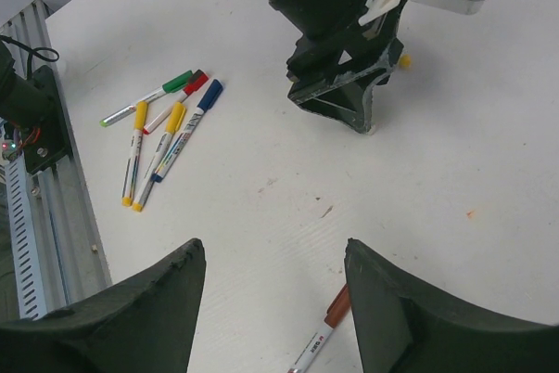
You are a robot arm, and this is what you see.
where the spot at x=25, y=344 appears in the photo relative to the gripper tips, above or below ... below
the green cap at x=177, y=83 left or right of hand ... left
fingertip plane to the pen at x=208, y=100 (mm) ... 282
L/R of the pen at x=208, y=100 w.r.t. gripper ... left
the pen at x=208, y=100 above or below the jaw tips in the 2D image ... above
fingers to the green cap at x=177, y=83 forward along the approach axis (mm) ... 322
